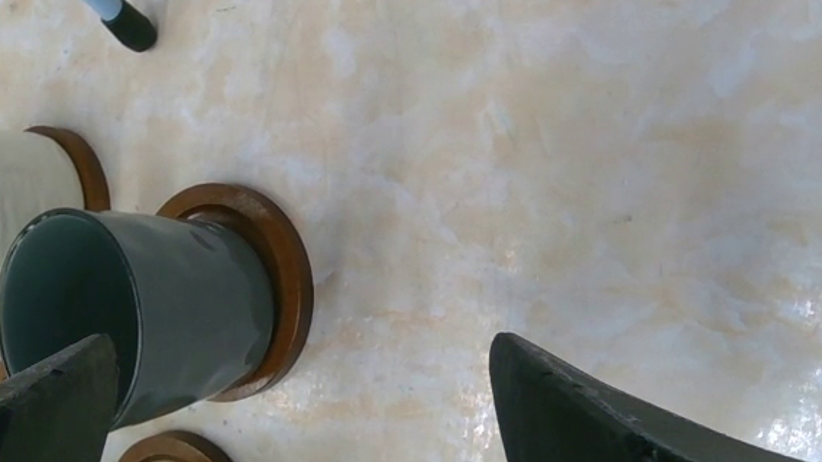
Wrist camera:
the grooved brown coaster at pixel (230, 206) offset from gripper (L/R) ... 4cm to the left.
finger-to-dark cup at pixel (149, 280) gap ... 10cm.
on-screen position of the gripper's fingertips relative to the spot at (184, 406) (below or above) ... Above.
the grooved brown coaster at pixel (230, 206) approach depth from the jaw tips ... 14cm.
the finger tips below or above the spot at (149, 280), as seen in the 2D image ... Below.
